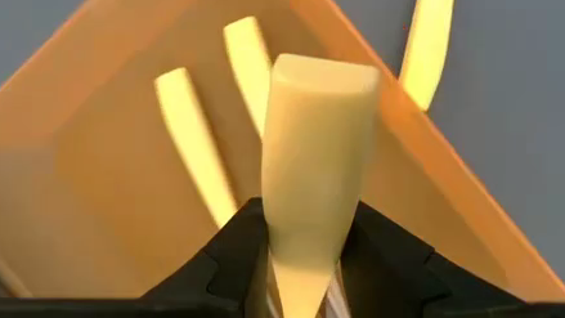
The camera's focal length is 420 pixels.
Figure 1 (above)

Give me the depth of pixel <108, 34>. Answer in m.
approx. 0.222 meters
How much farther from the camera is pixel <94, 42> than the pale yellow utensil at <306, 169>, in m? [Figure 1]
approx. 0.141 meters
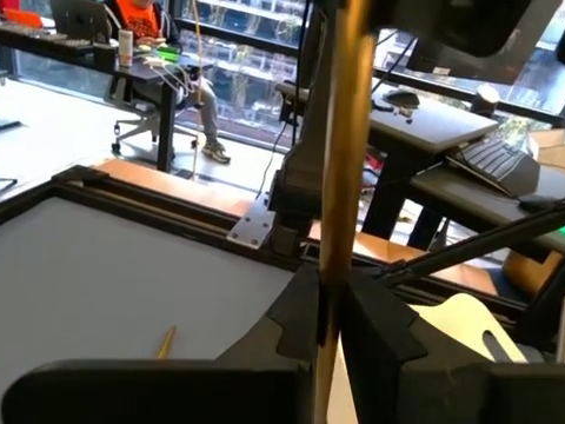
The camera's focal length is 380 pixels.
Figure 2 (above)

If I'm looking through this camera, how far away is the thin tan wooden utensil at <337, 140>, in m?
approx. 0.080 meters
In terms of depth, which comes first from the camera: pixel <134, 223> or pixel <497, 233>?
pixel <497, 233>
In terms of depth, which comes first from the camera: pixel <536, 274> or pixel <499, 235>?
pixel <499, 235>
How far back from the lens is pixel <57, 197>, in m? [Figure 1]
approx. 0.234 meters
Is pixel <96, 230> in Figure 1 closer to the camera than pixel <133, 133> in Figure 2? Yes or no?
yes
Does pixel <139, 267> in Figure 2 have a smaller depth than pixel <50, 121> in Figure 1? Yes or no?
no
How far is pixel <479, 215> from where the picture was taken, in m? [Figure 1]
approx. 0.226 meters
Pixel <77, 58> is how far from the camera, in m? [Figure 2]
approx. 1.766 meters
